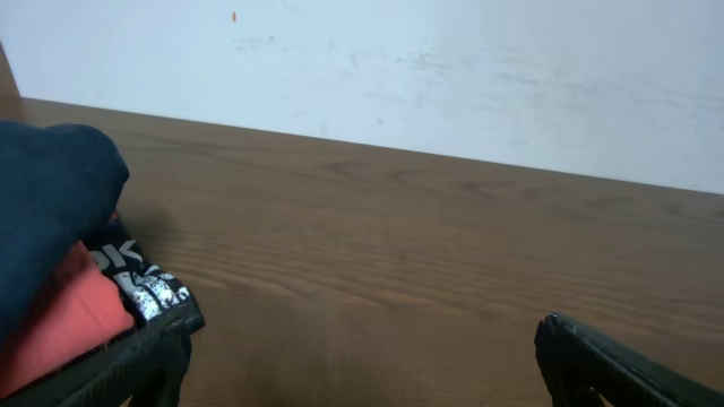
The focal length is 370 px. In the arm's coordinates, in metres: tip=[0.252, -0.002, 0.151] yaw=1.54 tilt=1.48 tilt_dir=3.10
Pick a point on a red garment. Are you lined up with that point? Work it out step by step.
Red garment: at (76, 318)
Going straight down, the gripper lands: below the picture
Error right in the picture ≈ -0.155 m
Error up in the picture ≈ 0.085 m
Picture right, in the arm's axes = (cos(yaw), sin(yaw)) = (cos(1.54), sin(1.54)) = (0.031, 1.000)
Picture up, in the arm's axes = (-sin(yaw), cos(yaw)) = (-1.000, 0.031)
Move = error right × picture right + error up × picture up = -0.155 × (0.031, 1.000) + 0.085 × (-1.000, 0.031) = (-0.090, -0.152) m
Goal = tip + move = (0.252, -0.002) + (-0.090, -0.152) = (0.162, -0.154) m
Length of the move = √((-0.090)² + (-0.152)²) = 0.177 m
Lined up (within 0.02 m)? 0.177 ≥ 0.02, so no
